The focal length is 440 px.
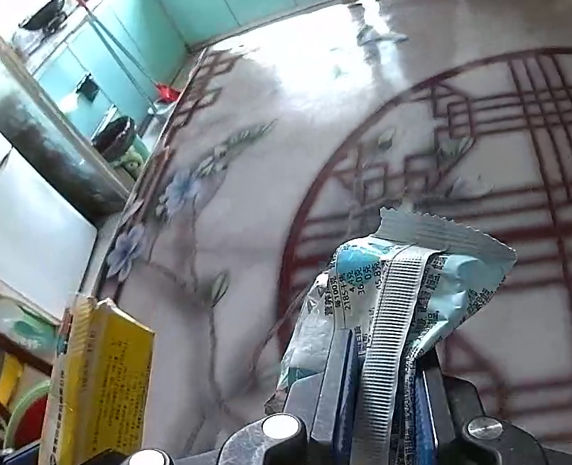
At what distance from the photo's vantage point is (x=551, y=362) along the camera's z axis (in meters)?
0.204

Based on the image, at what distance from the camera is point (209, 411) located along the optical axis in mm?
292

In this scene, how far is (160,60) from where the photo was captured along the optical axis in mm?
2524

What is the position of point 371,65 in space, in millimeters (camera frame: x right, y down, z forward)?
(87, -181, 446)

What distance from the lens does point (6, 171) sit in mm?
1529

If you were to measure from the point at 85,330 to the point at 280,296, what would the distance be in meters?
0.172

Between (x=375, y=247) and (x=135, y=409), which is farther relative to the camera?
(x=135, y=409)

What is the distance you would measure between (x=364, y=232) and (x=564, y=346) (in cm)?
16.3

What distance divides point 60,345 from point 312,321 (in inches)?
4.83

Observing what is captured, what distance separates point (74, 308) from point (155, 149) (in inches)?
15.68

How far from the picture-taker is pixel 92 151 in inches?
68.79

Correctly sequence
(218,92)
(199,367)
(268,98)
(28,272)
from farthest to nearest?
1. (28,272)
2. (218,92)
3. (268,98)
4. (199,367)

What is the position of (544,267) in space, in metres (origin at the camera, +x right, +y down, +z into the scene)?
(0.159, 0.023, 0.237)

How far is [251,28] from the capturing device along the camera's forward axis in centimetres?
262.3

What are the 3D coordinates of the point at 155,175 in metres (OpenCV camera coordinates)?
(-0.157, -0.066, 0.506)

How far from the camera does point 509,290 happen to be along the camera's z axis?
24.1cm

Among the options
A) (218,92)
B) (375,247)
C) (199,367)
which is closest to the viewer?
(375,247)

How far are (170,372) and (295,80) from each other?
0.343 m

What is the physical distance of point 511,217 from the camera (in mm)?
268

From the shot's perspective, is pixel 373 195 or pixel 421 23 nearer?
pixel 373 195

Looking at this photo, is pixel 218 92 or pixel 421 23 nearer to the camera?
pixel 421 23

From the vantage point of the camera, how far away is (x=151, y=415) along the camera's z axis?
1.025 ft

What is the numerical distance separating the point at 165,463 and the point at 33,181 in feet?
6.368
